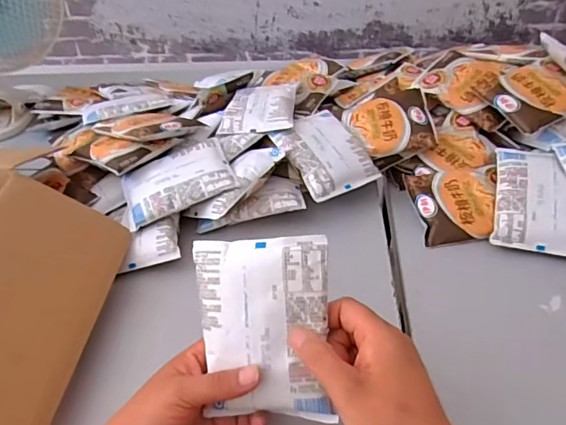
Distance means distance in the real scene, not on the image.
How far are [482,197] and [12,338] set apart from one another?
49.9 cm

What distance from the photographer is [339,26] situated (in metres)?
1.136

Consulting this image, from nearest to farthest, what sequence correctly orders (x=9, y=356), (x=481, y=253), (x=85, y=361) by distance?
(x=9, y=356) → (x=85, y=361) → (x=481, y=253)

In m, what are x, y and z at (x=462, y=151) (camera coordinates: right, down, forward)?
(0.221, -0.075, 0.601)

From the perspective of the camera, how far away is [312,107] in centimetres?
65.7

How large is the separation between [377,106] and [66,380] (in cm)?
47.6

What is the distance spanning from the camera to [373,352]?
300 mm

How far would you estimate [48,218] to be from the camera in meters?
0.454

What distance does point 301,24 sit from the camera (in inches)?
44.56

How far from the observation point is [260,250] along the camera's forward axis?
0.341 m

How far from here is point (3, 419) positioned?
34.6 cm

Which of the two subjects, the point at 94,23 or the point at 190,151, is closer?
the point at 190,151

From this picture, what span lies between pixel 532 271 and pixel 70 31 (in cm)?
112.2

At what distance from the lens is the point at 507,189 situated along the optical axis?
0.547m

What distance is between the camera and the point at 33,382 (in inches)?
14.63

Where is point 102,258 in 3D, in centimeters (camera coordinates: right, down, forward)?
(-18.1, 4.6, 47.1)

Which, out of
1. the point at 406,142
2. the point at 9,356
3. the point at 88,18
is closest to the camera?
the point at 9,356

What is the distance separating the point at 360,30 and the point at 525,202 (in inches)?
29.33

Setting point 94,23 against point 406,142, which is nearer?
point 406,142

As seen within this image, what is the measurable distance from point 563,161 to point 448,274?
189 mm

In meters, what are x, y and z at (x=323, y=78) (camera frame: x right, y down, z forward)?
(0.059, -0.196, 0.706)

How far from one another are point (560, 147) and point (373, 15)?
0.685 metres

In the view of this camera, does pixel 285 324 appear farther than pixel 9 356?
No
